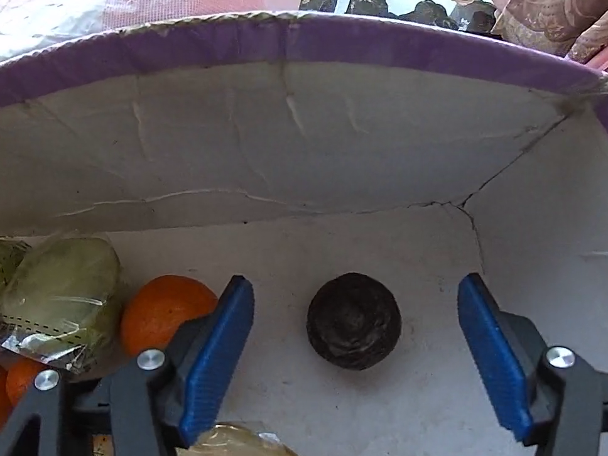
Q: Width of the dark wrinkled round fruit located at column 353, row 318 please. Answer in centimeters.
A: Around 4.0 centimeters, I'd say.
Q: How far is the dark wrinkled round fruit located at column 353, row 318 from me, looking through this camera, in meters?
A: The depth is 0.149 meters.
